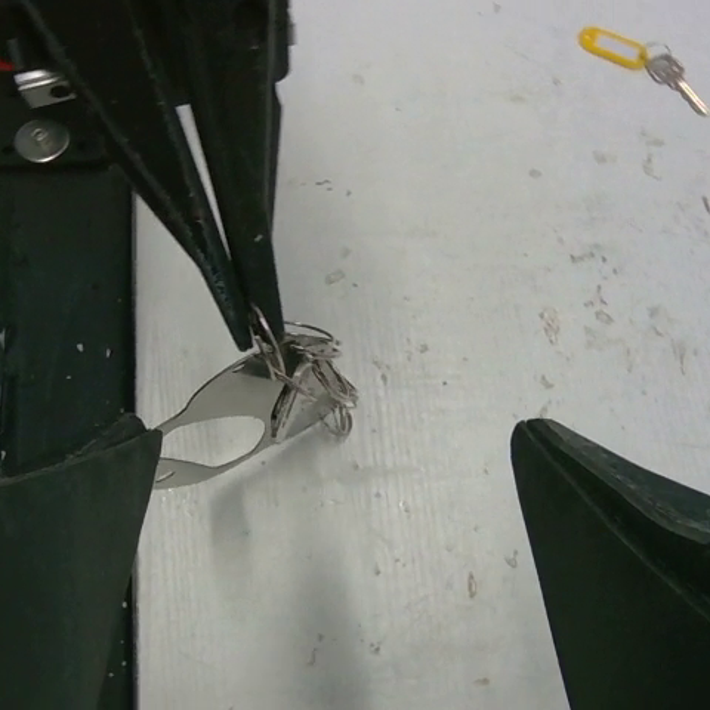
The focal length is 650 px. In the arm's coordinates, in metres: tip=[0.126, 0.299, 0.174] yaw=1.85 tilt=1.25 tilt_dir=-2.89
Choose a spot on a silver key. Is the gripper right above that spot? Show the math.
Silver key: at (664, 70)
Going straight down, the gripper lands at: (311, 525)
Error right in the picture ≈ 0.235 m
Error up in the picture ≈ 0.302 m
Picture right, in the arm's axes = (cos(yaw), sin(yaw)) = (cos(1.85), sin(1.85)) = (-0.276, 0.961)
Picture up, in the arm's axes = (-sin(yaw), cos(yaw)) = (-0.961, -0.276)
Move = error right × picture right + error up × picture up = 0.235 × (-0.276, 0.961) + 0.302 × (-0.961, -0.276) = (-0.355, 0.142) m
New position = tip + move = (0.126, 0.299) + (-0.355, 0.142) = (-0.229, 0.441) m
Distance to move = √((-0.355)² + 0.142²) = 0.382 m
Lined up (within 0.02 m)? 0.382 ≥ 0.02, so no
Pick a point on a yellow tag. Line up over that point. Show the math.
Yellow tag: at (595, 36)
Going straight down, the gripper lands at: (311, 525)
Error right in the picture ≈ 0.190 m
Error up in the picture ≈ 0.328 m
Picture right, in the arm's axes = (cos(yaw), sin(yaw)) = (cos(1.85), sin(1.85)) = (-0.276, 0.961)
Picture up, in the arm's axes = (-sin(yaw), cos(yaw)) = (-0.961, -0.276)
Move = error right × picture right + error up × picture up = 0.190 × (-0.276, 0.961) + 0.328 × (-0.961, -0.276) = (-0.368, 0.092) m
New position = tip + move = (0.126, 0.299) + (-0.368, 0.092) = (-0.242, 0.391) m
Distance to move = √((-0.368)² + 0.092²) = 0.379 m
Lined up before moving (within 0.02 m)? 0.379 ≥ 0.02, so no
